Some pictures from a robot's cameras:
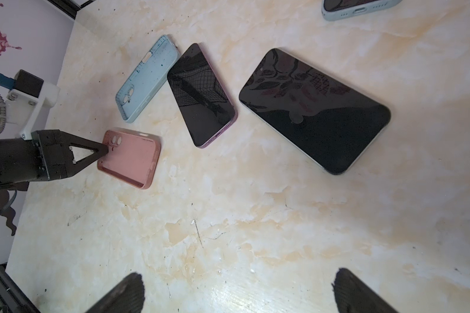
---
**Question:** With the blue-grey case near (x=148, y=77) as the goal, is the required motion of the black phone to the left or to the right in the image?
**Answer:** Left

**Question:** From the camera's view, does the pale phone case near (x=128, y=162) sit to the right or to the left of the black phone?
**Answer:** Left

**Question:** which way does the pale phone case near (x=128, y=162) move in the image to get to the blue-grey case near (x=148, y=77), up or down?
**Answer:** Up

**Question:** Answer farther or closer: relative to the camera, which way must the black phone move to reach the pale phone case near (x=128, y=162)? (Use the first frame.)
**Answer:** Farther

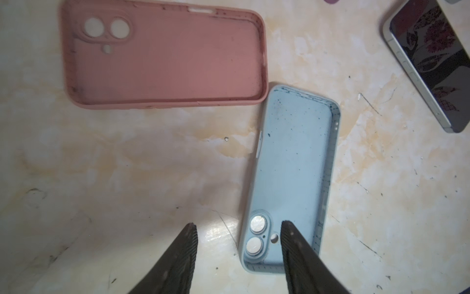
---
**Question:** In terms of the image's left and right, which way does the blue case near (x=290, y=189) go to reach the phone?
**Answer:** Right

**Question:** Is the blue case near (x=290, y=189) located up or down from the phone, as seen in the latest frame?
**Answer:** Down

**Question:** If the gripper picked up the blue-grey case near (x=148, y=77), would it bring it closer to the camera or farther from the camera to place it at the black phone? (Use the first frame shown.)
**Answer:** Closer

